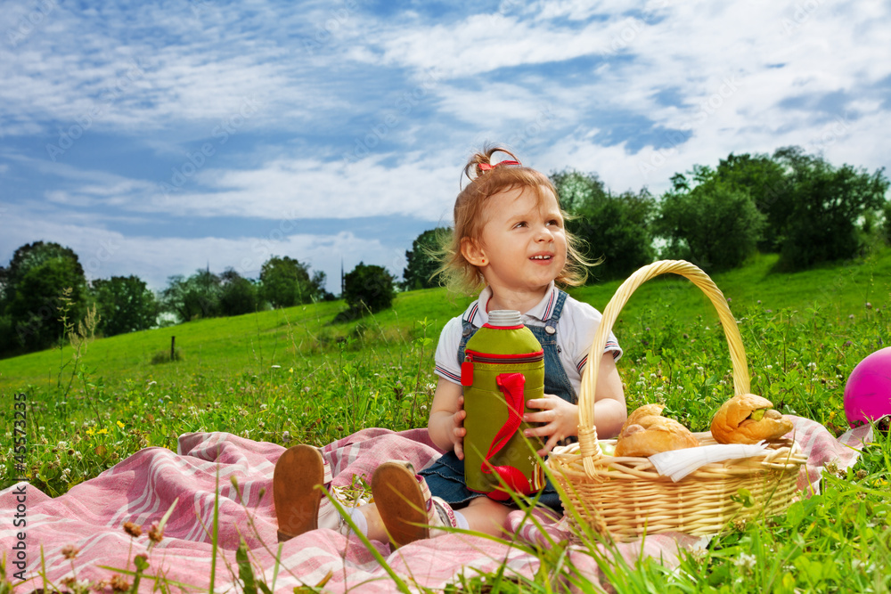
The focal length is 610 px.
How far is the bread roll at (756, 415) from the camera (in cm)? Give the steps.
Endpoints: (710, 424), (792, 424)
Real size ≈ 29.6 cm
Size in pixels = 792 - 710 = 82 px
Depth = focal length * real size / size in pixels = 610 * 29.6 / 82 = 220.2 cm
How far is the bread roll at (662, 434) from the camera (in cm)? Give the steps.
Endpoints: (614, 455), (696, 438)
Real size ≈ 28.1 cm
Size in pixels = sqrt((696 - 614)^2 + (455 - 438)^2) = 84 px
Depth = focal length * real size / size in pixels = 610 * 28.1 / 84 = 204.1 cm
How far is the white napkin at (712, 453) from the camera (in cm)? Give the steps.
Endpoints: (657, 472), (766, 445)
Real size ≈ 33.7 cm
Size in pixels = sqrt((766 - 657)^2 + (472 - 445)^2) = 112 px
Depth = focal length * real size / size in pixels = 610 * 33.7 / 112 = 183.5 cm
